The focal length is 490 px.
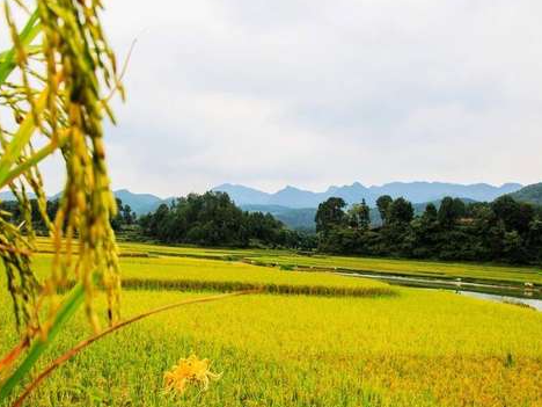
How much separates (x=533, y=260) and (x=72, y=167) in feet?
227

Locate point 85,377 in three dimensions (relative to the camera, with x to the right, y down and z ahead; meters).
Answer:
(-2.05, 1.92, 5.18)

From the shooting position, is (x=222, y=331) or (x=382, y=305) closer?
(x=222, y=331)

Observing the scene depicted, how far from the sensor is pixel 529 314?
45.3 feet

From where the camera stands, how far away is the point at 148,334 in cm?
786

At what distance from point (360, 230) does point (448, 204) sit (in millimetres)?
13990

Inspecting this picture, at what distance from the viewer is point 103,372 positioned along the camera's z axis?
18.0 feet

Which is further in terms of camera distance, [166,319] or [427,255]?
[427,255]

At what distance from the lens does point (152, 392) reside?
468cm

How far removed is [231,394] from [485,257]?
64724 millimetres

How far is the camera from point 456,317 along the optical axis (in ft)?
41.6

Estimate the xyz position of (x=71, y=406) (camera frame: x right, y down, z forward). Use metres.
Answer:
(-1.74, 1.77, 4.08)

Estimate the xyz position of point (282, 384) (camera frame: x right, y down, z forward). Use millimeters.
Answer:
(123, 2103, 5633)

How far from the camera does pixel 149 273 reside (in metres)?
17.8

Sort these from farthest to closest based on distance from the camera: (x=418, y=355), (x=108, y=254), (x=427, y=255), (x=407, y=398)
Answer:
(x=427, y=255), (x=418, y=355), (x=407, y=398), (x=108, y=254)

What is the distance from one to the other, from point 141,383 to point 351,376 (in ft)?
8.90

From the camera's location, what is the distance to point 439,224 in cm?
6934

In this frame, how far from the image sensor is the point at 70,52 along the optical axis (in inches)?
16.9

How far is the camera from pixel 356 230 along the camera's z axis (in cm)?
7817

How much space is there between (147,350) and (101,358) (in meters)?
0.89

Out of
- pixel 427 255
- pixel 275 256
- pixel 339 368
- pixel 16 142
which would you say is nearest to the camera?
pixel 16 142

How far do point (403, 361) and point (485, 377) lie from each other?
1153 millimetres

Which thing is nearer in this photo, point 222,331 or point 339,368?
point 339,368
